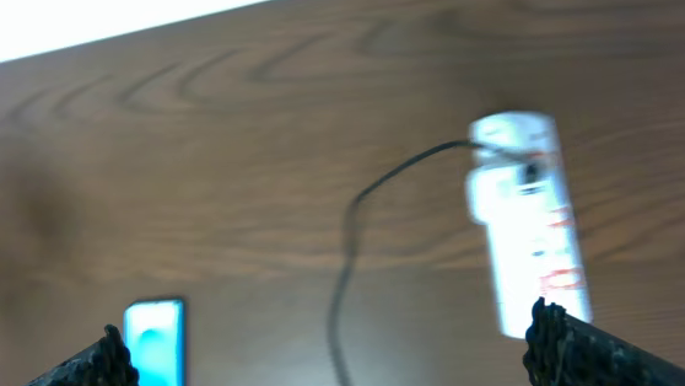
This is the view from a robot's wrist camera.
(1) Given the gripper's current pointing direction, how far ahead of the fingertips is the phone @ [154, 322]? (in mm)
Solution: 289
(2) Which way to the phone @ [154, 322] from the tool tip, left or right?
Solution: left
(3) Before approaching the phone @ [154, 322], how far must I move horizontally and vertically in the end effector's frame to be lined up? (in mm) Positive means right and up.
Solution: [-188, -239]
